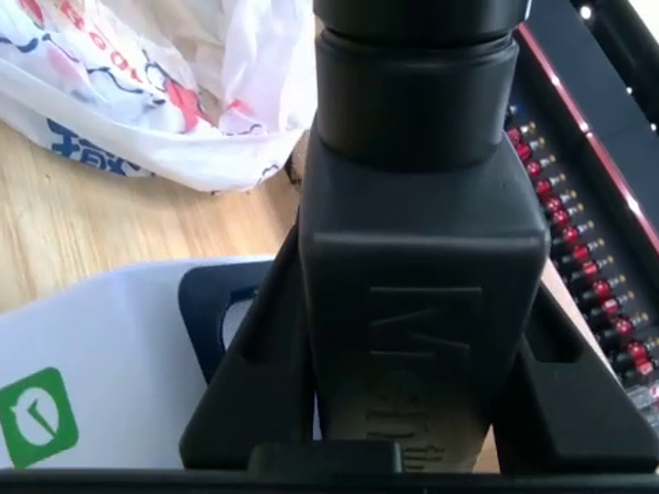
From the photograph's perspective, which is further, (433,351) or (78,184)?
(78,184)

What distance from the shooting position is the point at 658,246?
188.0 cm

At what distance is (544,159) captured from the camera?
211.2 cm

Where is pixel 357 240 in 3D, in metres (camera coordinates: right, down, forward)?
(0.004, -0.001, 0.058)

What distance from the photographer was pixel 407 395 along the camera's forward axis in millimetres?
77

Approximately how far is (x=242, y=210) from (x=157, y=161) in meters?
0.120

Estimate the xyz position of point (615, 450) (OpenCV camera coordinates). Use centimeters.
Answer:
(4.0, 2.9, 6.0)

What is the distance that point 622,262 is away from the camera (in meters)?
1.975

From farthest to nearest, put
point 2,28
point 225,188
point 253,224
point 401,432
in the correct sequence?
point 253,224 → point 225,188 → point 2,28 → point 401,432

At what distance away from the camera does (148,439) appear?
0.310ft

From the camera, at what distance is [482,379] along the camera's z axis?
74 millimetres

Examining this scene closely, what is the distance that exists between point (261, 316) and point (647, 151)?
99.89 inches

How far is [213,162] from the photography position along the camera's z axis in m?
0.220

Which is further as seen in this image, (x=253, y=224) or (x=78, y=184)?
(x=253, y=224)

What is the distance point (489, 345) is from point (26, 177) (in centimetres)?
16.6

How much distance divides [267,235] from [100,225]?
0.497 feet

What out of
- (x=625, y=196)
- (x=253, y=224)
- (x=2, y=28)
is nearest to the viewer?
(x=2, y=28)

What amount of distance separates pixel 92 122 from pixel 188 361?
10.8cm

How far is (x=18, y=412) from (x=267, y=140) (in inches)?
7.53

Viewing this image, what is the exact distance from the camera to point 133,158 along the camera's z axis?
18.6 cm

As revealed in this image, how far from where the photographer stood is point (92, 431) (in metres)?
0.096

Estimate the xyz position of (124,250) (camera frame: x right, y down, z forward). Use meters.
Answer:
(-0.083, 0.002, 0.188)

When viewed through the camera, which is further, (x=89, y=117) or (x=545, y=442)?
(x=89, y=117)
